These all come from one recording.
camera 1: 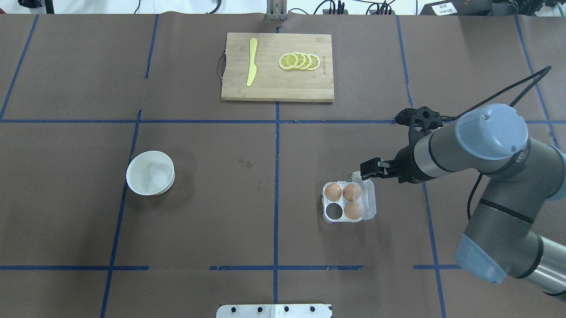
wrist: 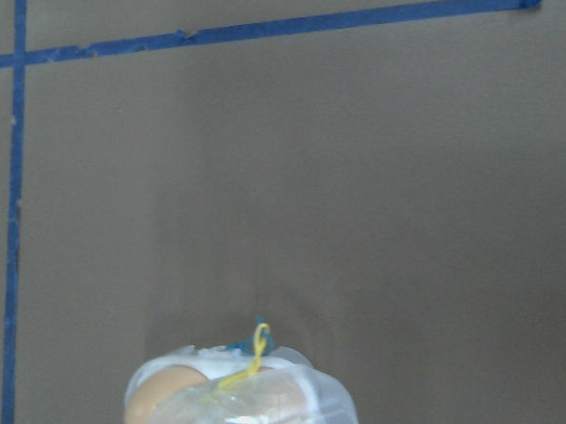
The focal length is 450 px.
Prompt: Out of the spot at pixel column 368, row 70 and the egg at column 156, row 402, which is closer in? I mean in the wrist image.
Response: the egg at column 156, row 402

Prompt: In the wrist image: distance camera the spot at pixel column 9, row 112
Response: about 32.5 cm

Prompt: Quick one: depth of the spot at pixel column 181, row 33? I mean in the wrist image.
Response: about 29.7 cm

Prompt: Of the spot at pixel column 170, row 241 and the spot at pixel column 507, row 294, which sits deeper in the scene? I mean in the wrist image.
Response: the spot at pixel column 170, row 241

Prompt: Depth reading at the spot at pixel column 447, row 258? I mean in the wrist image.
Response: about 25.1 cm

